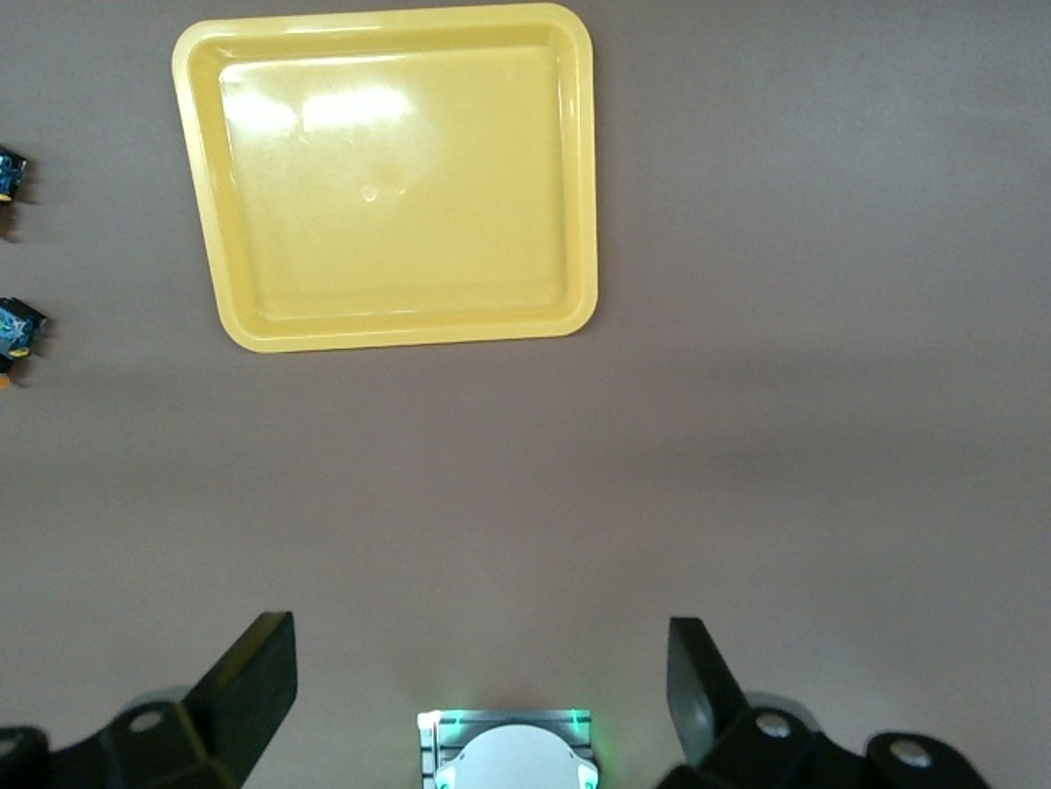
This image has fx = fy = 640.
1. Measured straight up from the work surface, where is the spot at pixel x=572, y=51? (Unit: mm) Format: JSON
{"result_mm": 23}
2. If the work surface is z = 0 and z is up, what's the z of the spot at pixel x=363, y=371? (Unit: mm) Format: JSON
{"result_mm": 0}
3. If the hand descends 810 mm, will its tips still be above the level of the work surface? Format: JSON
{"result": false}
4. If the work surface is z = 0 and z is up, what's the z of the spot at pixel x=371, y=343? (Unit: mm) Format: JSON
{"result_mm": 26}
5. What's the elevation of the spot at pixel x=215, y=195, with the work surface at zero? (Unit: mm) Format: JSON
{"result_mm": 23}
